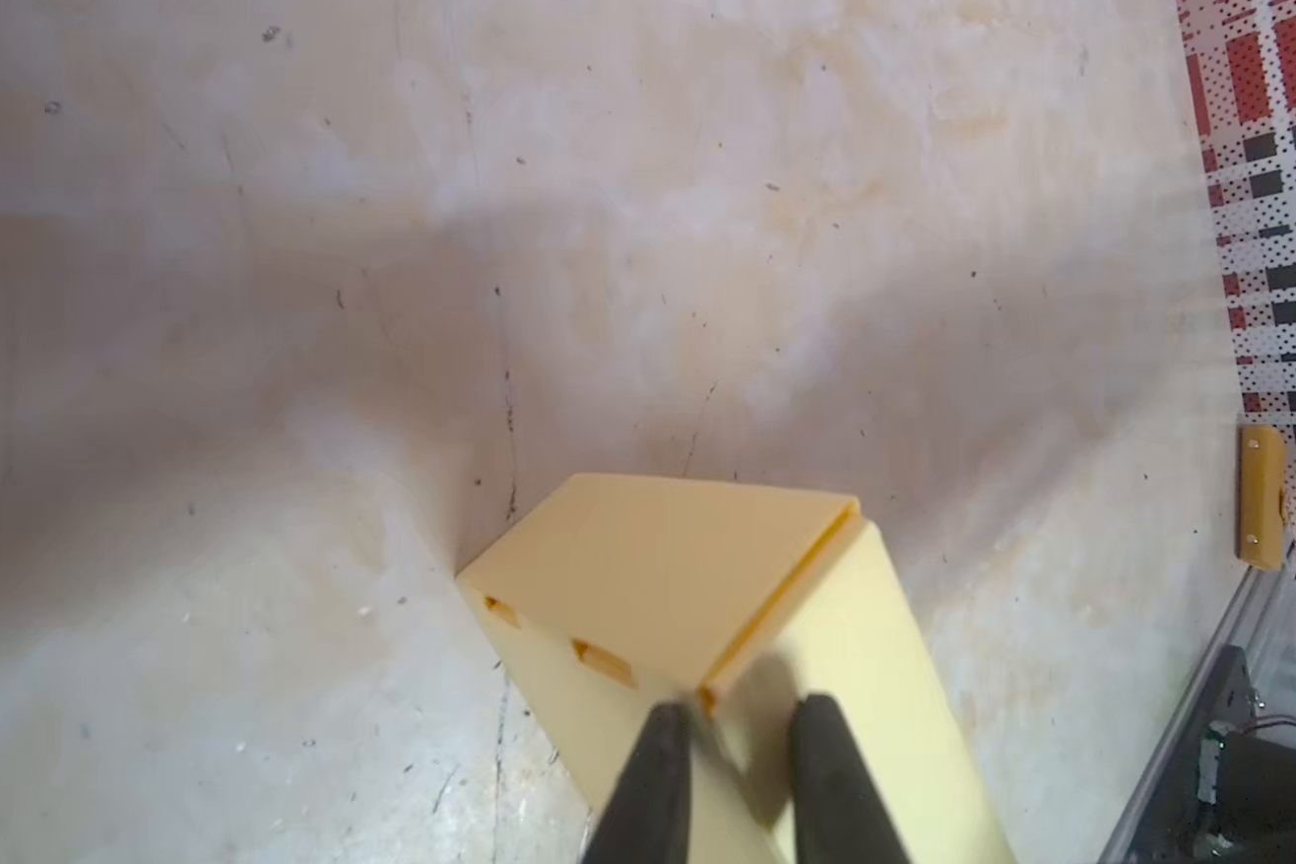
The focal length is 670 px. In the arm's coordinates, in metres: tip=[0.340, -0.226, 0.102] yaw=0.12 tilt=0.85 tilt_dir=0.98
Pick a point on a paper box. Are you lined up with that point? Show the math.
Paper box: pixel (680, 565)
Spot straight below the gripper: (734, 745)
Offset right in the image ≈ 0.004 m
Offset up in the image ≈ 0.021 m
Image right, in the arm's axes = (cos(yaw), sin(yaw)) = (cos(0.12), sin(0.12)) = (0.993, 0.120)
Image up, in the arm's axes = (-sin(yaw), cos(yaw)) = (-0.120, 0.993)
Move = offset right · image right + offset up · image up = 0.004 · (0.993, 0.120) + 0.021 · (-0.120, 0.993) = (0.001, 0.021) m
New position = tip + move = (0.340, -0.226) + (0.001, 0.021) = (0.341, -0.205) m
Distance to move = √(0.001² + 0.021²) = 0.021 m
Lined up (within 0.02 m)? 0.021 ≥ 0.02, so no
